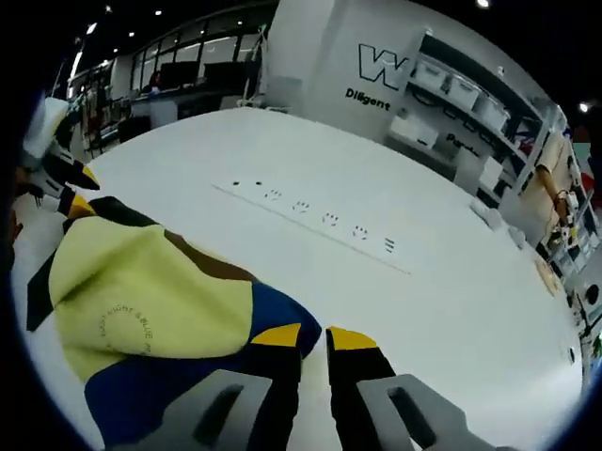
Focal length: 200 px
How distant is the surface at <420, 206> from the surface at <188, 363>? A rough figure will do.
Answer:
17 inches.
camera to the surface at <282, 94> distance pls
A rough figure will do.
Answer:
64 inches.
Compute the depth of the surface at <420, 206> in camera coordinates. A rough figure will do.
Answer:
14 inches.
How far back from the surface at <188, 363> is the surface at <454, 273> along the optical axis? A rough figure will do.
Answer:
6 inches.
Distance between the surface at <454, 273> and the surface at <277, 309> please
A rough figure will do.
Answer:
10 inches.
